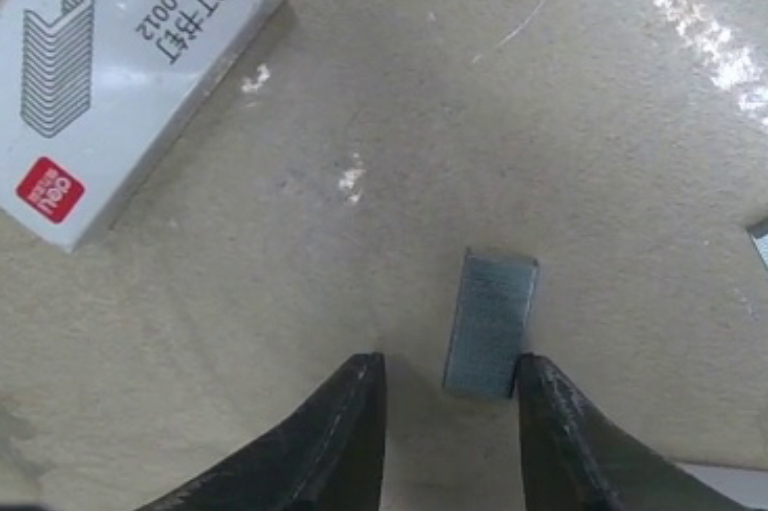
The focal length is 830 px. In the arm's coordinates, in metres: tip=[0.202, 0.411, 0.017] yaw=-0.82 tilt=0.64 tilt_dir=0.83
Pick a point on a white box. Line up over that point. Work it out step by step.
White box: at (132, 9)
Where the gripper would land: (451, 366)
Error right in the image ≈ -0.046 m
Error up in the image ≈ 0.062 m
Image right, in the arm's axes = (cos(yaw), sin(yaw)) = (cos(-0.82), sin(-0.82)) = (0.682, -0.731)
Image up, in the arm's axes = (-sin(yaw), cos(yaw)) = (0.731, 0.682)
Move = error right * image right + error up * image up = -0.046 * (0.682, -0.731) + 0.062 * (0.731, 0.682) = (0.014, 0.076) m
Goal = tip + move = (0.202, 0.411) + (0.014, 0.076) = (0.216, 0.487) m
Length of the move = sqrt(0.014^2 + 0.076^2) = 0.077 m
Lined up already (within 0.02 m)? 0.077 >= 0.02, so no
